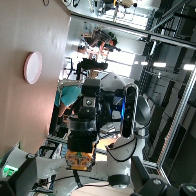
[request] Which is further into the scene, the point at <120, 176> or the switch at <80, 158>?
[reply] the point at <120, 176>
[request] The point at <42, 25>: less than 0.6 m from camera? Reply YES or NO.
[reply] NO
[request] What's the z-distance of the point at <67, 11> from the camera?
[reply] 1.211 m
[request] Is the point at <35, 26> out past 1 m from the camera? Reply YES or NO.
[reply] NO
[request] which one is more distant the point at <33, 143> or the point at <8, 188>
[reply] the point at <33, 143>
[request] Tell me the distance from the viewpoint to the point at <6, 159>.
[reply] 0.843 m
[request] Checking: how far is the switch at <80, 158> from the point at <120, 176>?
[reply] 0.447 m
